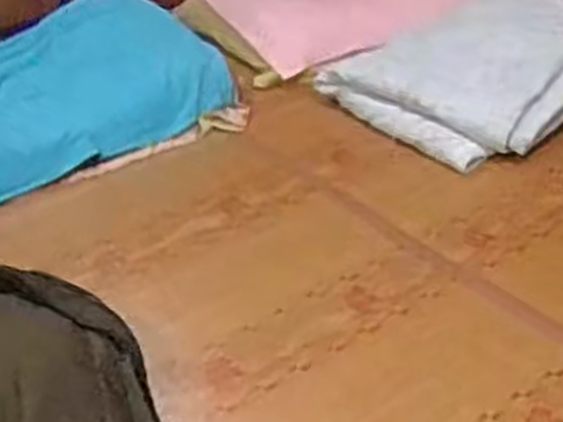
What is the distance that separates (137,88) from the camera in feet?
4.898

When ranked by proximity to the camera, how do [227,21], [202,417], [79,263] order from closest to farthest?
[202,417] < [79,263] < [227,21]

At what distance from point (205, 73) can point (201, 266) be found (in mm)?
453

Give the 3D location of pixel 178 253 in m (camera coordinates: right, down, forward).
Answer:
(-0.138, 0.057, 1.239)

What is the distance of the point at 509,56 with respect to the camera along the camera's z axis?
1.372 m

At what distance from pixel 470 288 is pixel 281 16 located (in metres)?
0.777

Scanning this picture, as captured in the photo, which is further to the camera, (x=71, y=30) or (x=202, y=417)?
(x=71, y=30)

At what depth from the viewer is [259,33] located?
1.683 meters

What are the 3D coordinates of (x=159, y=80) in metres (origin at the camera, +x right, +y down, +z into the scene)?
(-0.200, -0.214, 1.514)

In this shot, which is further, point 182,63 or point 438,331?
point 182,63

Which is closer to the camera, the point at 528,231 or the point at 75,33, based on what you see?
the point at 528,231

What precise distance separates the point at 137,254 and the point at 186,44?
47.9 cm

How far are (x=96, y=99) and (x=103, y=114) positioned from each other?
0.099ft

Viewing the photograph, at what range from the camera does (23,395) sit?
2.798 ft

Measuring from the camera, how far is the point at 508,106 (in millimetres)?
1319

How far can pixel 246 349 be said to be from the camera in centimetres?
105.7

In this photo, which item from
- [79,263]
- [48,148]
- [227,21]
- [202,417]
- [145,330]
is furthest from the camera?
[227,21]

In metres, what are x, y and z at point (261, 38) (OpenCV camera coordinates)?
(-0.037, -0.315, 1.674)

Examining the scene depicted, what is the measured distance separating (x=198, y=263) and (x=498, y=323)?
0.403 metres

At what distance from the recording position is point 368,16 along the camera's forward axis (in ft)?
5.339

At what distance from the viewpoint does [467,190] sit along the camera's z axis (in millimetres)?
1258

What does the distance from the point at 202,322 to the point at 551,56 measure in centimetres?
66.8

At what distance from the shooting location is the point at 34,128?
1.413 meters
